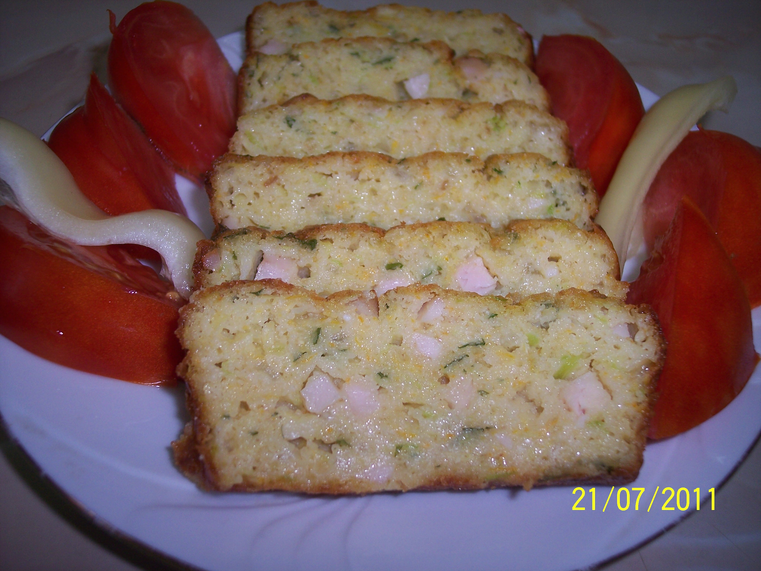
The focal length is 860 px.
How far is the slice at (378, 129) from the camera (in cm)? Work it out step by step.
Endpoints: (237, 123), (567, 131)
Real size ≈ 10.9 cm
Apparent size = sqrt((567 - 237)^2 + (131 - 123)^2) = 330 px
Depth = focal length * real size / apparent size = 860 * 10.9 / 330 = 28.4 cm
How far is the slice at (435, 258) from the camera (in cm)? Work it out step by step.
Endpoints: (196, 255), (618, 260)
Real size ≈ 11.8 cm
Apparent size = sqrt((618 - 196)^2 + (260 - 255)^2) = 422 px
Depth = focal length * real size / apparent size = 860 * 11.8 / 422 = 24.0 cm
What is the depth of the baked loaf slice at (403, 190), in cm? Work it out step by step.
Endpoints: (208, 193), (594, 190)
Real size ≈ 11.8 cm
Apparent size = sqrt((594 - 208)^2 + (193 - 190)^2) = 386 px
Depth = focal length * real size / apparent size = 860 * 11.8 / 386 = 26.3 cm
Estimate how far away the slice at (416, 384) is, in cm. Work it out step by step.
Endpoints: (178, 375), (654, 390)
Real size ≈ 12.2 cm
Apparent size = sqrt((654 - 178)^2 + (390 - 375)^2) = 476 px
Depth = focal length * real size / apparent size = 860 * 12.2 / 476 = 22.0 cm
